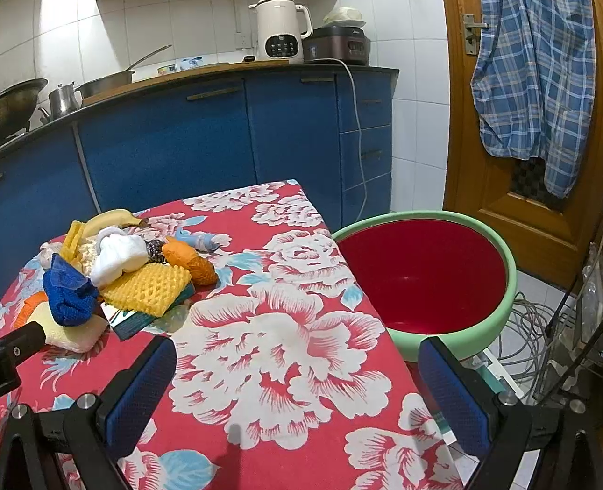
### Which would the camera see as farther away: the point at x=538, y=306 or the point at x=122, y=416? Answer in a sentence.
Of the point at x=538, y=306 and the point at x=122, y=416, the one sitting further away is the point at x=538, y=306.

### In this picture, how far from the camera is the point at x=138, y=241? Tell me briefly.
The point at x=138, y=241 sits 9.7 inches from the camera.

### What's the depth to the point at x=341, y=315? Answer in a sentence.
Measured from the camera, the point at x=341, y=315 is 8.9 inches away.

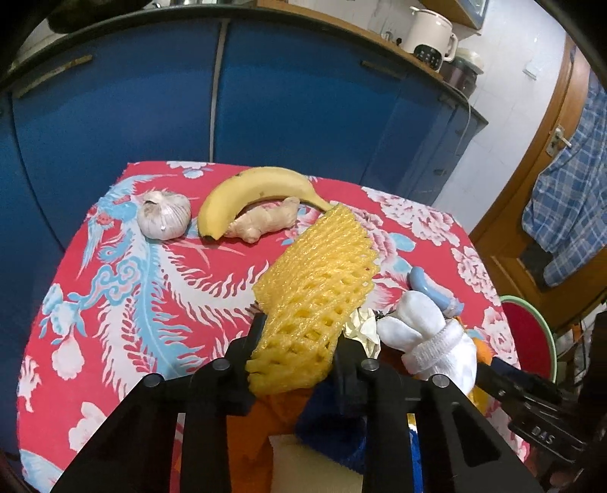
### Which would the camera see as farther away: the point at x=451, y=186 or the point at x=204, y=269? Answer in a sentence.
Of the point at x=451, y=186 and the point at x=204, y=269, the one sitting further away is the point at x=451, y=186.

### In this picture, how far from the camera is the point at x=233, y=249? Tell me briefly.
The point at x=233, y=249 sits 8.3 inches from the camera.

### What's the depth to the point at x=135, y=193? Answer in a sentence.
Measured from the camera, the point at x=135, y=193 is 9.2 inches away.

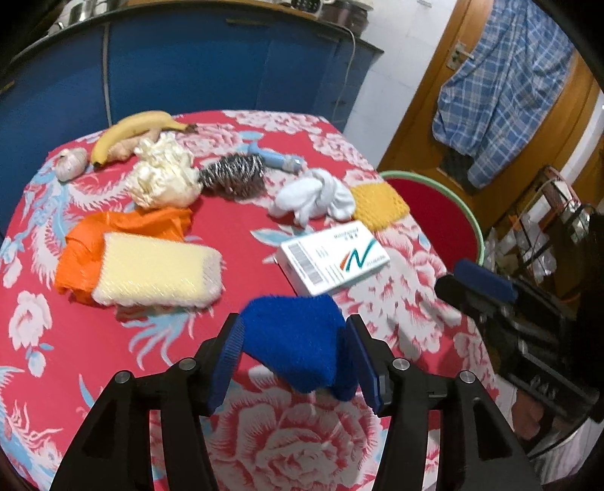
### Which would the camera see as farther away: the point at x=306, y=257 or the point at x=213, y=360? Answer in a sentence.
Of the point at x=306, y=257 and the point at x=213, y=360, the one sitting further away is the point at x=306, y=257.

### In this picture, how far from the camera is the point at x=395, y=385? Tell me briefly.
The point at x=395, y=385 sits 2.7 inches from the camera.

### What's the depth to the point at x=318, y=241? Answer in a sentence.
Measured from the camera, the point at x=318, y=241 is 7.3 inches away.

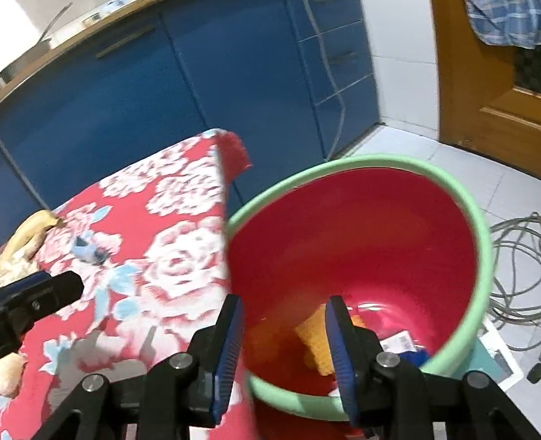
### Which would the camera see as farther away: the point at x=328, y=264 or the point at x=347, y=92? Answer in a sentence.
Of the point at x=328, y=264 and the point at x=347, y=92, the one sitting further away is the point at x=347, y=92.

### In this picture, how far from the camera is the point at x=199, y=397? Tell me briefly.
The point at x=199, y=397 sits 2.6 inches from the camera.

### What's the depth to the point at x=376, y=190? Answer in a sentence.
Measured from the camera, the point at x=376, y=190 is 12.0 inches away.

